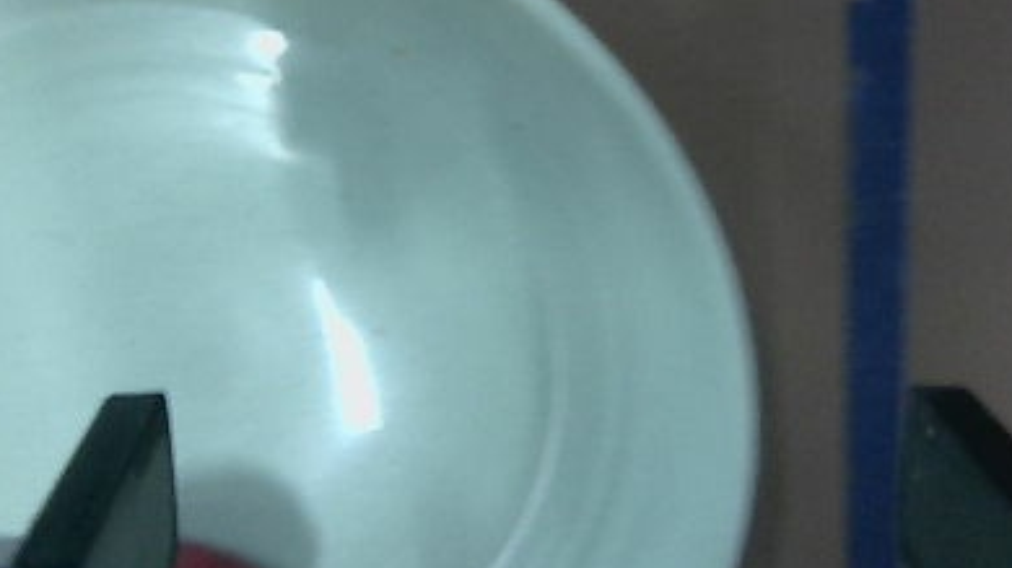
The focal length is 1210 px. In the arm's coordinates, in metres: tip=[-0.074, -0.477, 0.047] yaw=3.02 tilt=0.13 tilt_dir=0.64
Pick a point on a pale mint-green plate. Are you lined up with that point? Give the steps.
Pale mint-green plate: pixel (42, 118)
Spot straight below the gripper: (546, 297)
Gap right in the image ≈ -0.083 m
Gap up in the image ≈ 0.029 m
Image right, in the arm's axes = (cos(yaw), sin(yaw)) = (cos(3.02), sin(3.02)) = (-0.993, 0.121)
Image up, in the arm's axes = (-sin(yaw), cos(yaw)) = (-0.121, -0.993)
Move = gap right · image right + gap up · image up = -0.083 · (-0.993, 0.121) + 0.029 · (-0.121, -0.993) = (0.079, -0.039) m
Target = tip + move = (-0.074, -0.477) + (0.079, -0.039) = (0.005, -0.516) m
Distance to move = √(0.079² + (-0.039)²) = 0.088 m
Lined up (within 0.02 m)? 0.088 ≥ 0.02, so no
